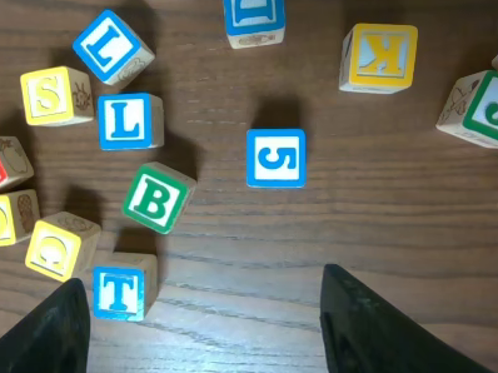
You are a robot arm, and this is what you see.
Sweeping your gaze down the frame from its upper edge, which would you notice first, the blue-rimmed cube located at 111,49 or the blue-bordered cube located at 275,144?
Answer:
The blue-rimmed cube
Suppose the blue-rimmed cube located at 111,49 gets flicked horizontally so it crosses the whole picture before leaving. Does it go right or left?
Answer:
Right
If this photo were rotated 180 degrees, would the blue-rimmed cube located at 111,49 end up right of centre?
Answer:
Yes
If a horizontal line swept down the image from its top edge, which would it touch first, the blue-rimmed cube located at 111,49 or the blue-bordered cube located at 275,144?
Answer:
The blue-rimmed cube
